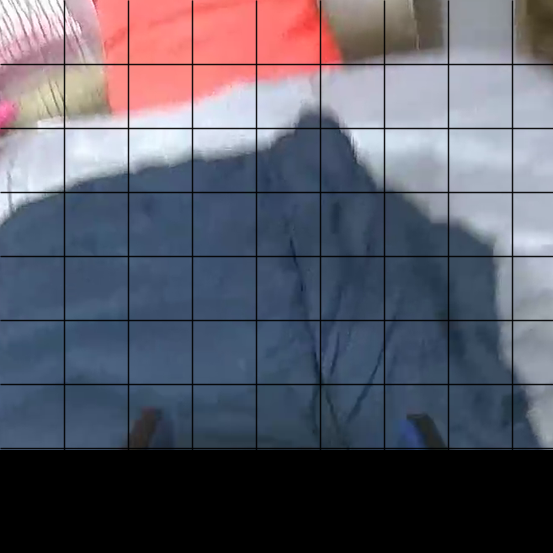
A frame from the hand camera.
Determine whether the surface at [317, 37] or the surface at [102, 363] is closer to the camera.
the surface at [102, 363]

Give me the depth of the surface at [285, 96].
67.7 cm

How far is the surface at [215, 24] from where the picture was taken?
81.3 cm

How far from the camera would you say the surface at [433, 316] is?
21.2 cm

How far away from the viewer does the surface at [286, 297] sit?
24.6 cm

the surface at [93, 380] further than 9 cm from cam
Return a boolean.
true

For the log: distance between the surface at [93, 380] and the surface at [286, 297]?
10.0 cm

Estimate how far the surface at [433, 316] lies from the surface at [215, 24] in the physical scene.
72.6 cm

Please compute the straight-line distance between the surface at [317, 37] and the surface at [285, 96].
19.7 cm

